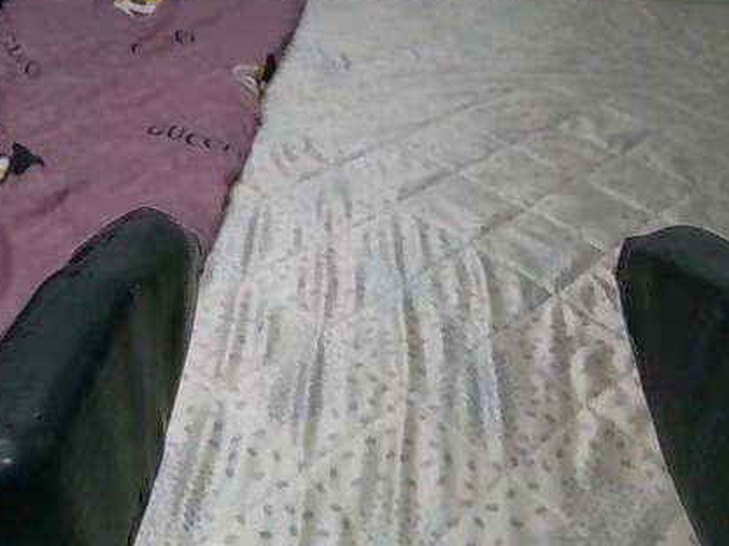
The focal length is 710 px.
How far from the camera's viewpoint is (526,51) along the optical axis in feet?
3.484

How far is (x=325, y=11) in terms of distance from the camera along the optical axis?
112.6cm

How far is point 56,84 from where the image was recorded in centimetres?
83.4

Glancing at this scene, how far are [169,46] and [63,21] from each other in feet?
0.555

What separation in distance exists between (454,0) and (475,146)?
0.502 meters

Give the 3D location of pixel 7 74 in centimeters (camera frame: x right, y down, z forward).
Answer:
(-43.5, -24.3, 84.3)

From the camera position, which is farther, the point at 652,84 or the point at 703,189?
the point at 652,84

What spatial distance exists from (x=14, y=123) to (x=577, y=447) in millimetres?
662

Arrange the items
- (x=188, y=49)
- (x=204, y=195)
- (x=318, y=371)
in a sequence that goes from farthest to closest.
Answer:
(x=188, y=49)
(x=204, y=195)
(x=318, y=371)

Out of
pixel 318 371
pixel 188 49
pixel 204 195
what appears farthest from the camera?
pixel 188 49

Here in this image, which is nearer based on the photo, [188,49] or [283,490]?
[283,490]

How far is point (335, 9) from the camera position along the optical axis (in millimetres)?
1136

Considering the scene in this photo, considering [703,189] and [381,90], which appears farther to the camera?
[381,90]

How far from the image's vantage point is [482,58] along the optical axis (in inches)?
40.66

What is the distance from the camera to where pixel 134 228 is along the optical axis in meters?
0.087

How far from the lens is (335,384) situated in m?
0.548

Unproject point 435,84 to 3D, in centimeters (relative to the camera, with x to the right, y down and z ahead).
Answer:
(9.7, -25.7, 95.5)

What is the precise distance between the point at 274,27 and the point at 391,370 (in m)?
0.627

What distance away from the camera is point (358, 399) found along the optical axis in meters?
0.539

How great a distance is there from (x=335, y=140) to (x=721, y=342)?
767 mm

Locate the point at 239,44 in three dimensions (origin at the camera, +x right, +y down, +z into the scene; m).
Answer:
(-0.169, -0.308, 0.936)

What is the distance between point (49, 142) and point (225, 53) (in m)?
0.269

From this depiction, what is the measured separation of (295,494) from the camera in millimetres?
477
